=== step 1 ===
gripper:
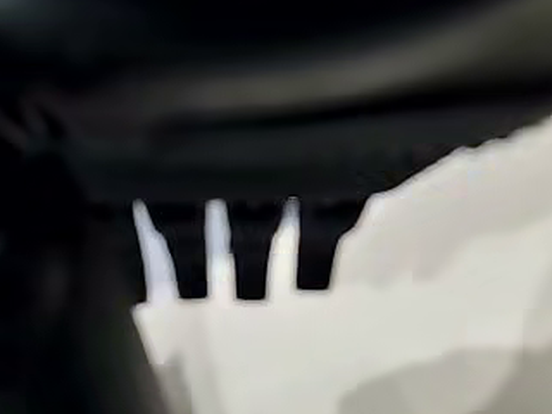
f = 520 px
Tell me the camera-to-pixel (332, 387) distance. 276 mm.
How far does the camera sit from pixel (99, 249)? 68 mm.
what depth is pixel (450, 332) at 237 mm.
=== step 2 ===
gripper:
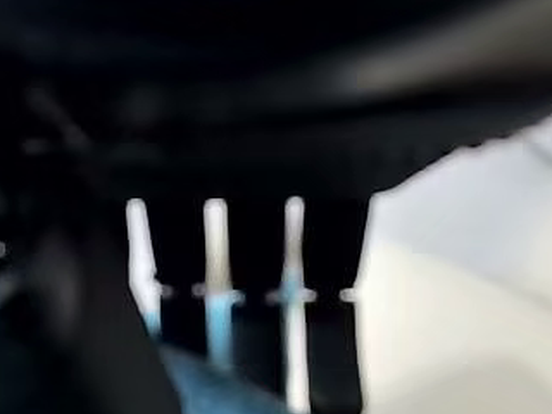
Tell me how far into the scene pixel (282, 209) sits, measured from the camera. 138 mm.
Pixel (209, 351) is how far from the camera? 137 mm.
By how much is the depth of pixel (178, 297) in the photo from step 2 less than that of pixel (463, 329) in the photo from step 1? 95 mm.
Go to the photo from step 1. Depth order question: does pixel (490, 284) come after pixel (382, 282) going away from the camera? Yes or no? No.
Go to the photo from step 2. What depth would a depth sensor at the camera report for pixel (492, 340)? 313 mm.
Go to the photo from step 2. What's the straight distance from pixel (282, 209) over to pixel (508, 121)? 75 mm.
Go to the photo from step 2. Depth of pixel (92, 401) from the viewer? 61 mm.
